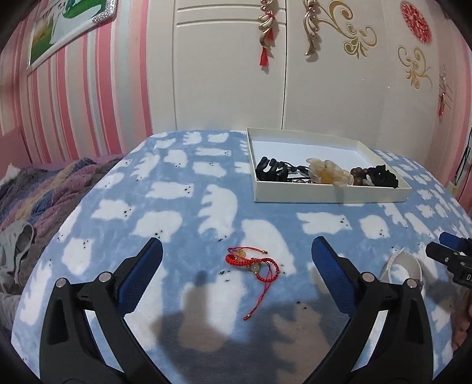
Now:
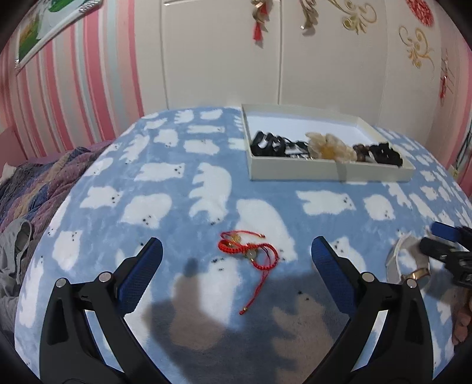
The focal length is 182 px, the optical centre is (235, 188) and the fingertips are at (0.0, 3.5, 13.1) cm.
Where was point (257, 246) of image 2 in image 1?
[260, 260]
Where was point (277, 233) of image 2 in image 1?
[278, 249]
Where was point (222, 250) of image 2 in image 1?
[229, 263]
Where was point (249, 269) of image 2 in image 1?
[253, 280]
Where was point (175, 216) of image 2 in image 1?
[185, 232]
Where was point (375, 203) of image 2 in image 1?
[370, 223]
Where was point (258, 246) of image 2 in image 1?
[261, 260]
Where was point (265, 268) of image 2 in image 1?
[267, 280]
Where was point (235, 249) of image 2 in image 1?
[241, 262]
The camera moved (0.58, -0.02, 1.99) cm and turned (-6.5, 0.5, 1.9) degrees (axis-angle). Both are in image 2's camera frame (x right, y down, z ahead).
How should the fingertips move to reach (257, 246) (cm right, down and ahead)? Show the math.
Match in image 1: (260, 260)
Lens distortion: too large to triangulate
Depth ≈ 14.5 cm
Right of the camera ≈ 1.8 cm
Down from the camera ≈ 4.8 cm
From the fingertips = (right, down, depth) - fingertips = (1.8, 4.8, 14.5) - (0.0, 3.5, 13.1) = (1.8, 1.3, 1.4) cm
If I closed now, would that point be between the fingertips? maybe
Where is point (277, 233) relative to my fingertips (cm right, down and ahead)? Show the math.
Match in image 1: (278, 249)
Lens distortion: small
With the camera's turn undone = (278, 249) rotated by (6.5, -0.5, -1.9) degrees = (277, 225)
Shift in y = 225 - 233 = -8 px, too small to triangulate
Depth ≈ 16.8 cm
Right of the camera ≈ 4.0 cm
Down from the camera ≈ 4.3 cm
From the fingertips = (right, down, depth) - fingertips = (4.0, 4.3, 16.8) - (0.0, 3.5, 13.1) = (4.0, 0.8, 3.7) cm
If I closed now, would that point be between the fingertips? no
